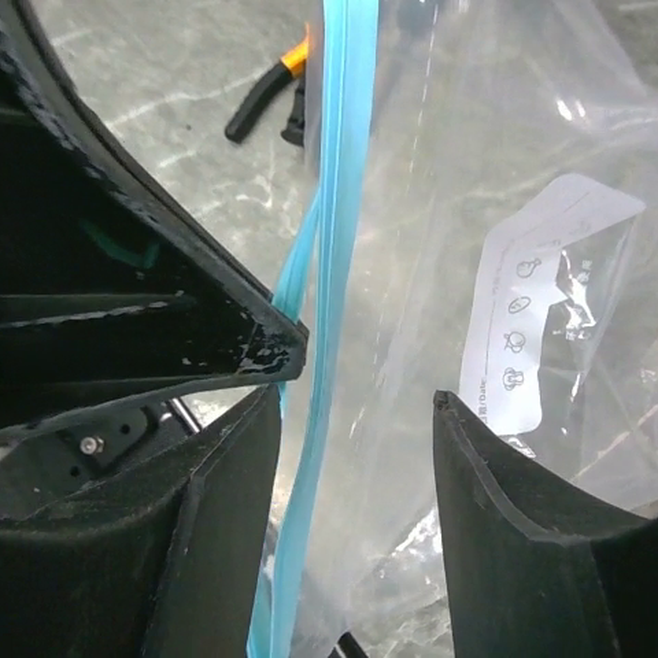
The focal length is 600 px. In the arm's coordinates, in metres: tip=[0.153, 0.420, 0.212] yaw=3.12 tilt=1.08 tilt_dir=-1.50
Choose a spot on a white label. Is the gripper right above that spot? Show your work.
White label: at (576, 209)
Where the gripper would land: (424, 427)
Offset right in the image ≈ 0.092 m
Offset up in the image ≈ 0.127 m
Image right, in the arm's axes = (cos(yaw), sin(yaw)) = (cos(3.12), sin(3.12)) = (-1.000, 0.022)
Image up, in the arm's axes = (-sin(yaw), cos(yaw)) = (-0.022, -1.000)
Move = offset right × image right + offset up × image up = 0.092 × (-1.000, 0.022) + 0.127 × (-0.022, -1.000) = (-0.095, -0.125) m
Target = tip + move = (0.153, 0.420) + (-0.095, -0.125) = (0.058, 0.295) m
Distance to move = √((-0.095)² + (-0.125)²) = 0.157 m
Lined up (within 0.02 m)? 0.157 ≥ 0.02, so no
